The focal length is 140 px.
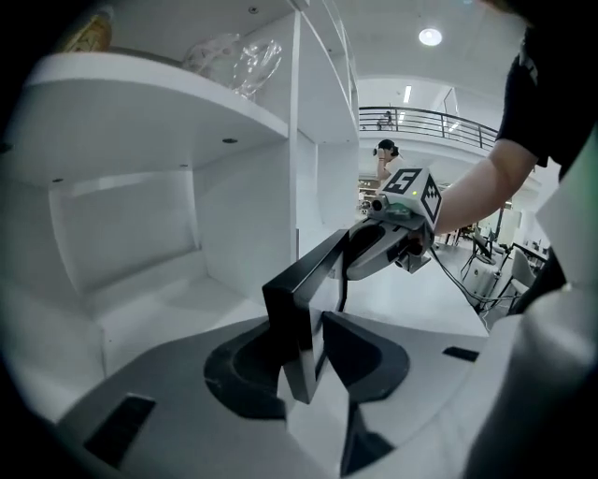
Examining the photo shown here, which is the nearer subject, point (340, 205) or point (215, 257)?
point (215, 257)

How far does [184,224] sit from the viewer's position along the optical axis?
243 millimetres

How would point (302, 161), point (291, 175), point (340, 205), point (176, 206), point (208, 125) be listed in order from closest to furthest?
point (208, 125), point (291, 175), point (176, 206), point (302, 161), point (340, 205)

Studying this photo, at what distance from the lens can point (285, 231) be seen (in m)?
0.156

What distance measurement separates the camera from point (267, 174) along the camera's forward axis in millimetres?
146

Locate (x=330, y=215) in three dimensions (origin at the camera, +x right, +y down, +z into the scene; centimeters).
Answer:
(17.6, -15.8, 84.3)

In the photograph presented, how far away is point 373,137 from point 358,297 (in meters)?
4.410

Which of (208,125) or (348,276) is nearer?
(208,125)

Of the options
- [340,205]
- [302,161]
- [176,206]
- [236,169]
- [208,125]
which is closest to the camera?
[208,125]

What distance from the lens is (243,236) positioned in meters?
0.192

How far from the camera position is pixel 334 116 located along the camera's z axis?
1.386ft

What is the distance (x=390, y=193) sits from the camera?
0.606 ft

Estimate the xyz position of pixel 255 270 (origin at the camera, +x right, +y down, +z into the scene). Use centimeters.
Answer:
(-6.8, 4.4, 20.1)

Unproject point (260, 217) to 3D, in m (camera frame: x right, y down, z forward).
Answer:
(-0.050, -0.029, 0.167)

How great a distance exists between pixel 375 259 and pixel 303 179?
0.611 meters

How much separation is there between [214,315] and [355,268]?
221mm

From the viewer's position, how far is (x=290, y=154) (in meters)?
0.129

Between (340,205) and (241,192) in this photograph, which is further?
(340,205)

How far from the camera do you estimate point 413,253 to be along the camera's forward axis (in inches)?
7.10

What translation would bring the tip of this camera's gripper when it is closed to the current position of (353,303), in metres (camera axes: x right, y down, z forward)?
(0.090, 0.064, 0.134)

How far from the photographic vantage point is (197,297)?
0.714 feet

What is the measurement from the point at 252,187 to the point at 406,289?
37.1 centimetres

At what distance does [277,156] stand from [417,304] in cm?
35.0

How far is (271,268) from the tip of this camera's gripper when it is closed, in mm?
90

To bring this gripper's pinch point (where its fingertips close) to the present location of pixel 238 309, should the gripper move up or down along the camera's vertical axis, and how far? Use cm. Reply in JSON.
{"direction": "down", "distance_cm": 5.8}

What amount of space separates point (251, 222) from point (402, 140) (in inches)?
178.15

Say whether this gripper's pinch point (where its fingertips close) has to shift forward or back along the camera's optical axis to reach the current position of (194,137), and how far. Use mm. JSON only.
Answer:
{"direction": "back", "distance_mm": 20}
